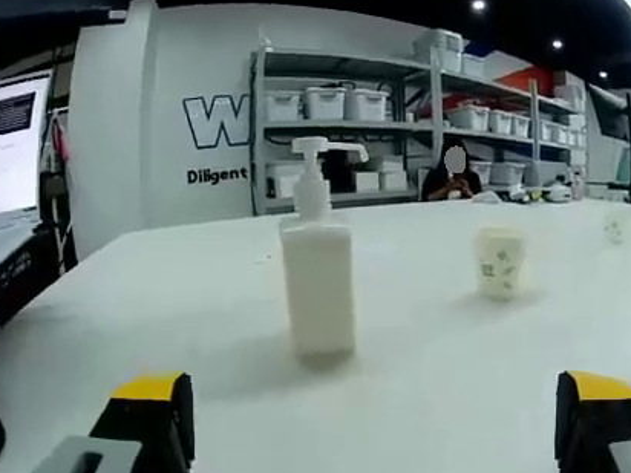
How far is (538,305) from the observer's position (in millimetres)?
330

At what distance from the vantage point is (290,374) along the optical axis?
0.27 meters

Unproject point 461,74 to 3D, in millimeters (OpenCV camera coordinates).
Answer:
(1430, -1691, 2781)

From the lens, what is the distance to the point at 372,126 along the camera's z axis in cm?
255.8

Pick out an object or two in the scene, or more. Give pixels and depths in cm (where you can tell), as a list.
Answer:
- cup (498, 262): 33.9 cm
- pump (316, 150)
- bottle (319, 290): 26.7 cm
- shelving (372, 126): 255.8 cm

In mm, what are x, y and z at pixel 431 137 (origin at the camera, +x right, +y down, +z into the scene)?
(1250, -1116, 3310)

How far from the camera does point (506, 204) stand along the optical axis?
1270 millimetres

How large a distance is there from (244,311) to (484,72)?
4.30 meters

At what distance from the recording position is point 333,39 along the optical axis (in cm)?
295.8

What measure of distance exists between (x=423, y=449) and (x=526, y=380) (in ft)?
0.38

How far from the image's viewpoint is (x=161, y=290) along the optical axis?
50.4 centimetres

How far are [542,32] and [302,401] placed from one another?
517.6 cm

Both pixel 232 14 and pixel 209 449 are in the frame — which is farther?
pixel 232 14

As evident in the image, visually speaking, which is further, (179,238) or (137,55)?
(137,55)

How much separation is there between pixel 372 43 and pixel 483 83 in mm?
1290

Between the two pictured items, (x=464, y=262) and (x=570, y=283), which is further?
(x=464, y=262)

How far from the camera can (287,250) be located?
259 millimetres

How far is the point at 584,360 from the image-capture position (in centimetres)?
20.5
